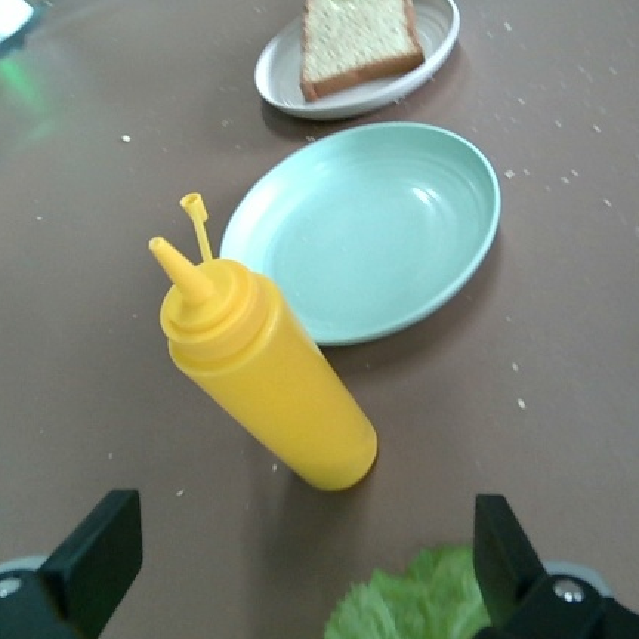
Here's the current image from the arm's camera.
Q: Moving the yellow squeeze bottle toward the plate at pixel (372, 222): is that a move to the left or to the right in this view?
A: right
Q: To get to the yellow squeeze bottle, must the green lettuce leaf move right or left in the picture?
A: left
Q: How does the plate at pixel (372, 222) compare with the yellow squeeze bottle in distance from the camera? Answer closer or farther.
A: farther
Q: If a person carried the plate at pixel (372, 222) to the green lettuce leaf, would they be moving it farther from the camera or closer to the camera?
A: closer
